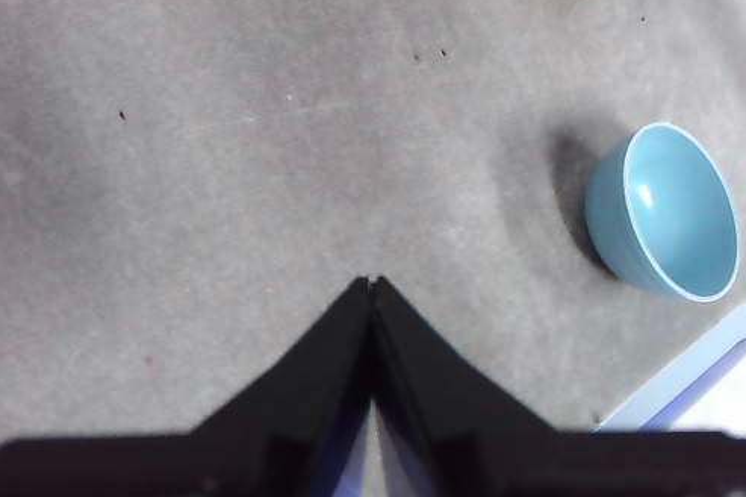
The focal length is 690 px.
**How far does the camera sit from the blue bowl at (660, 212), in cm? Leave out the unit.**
51.2

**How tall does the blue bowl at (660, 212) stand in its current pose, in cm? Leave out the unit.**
5.4

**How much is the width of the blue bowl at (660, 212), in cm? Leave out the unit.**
11.6

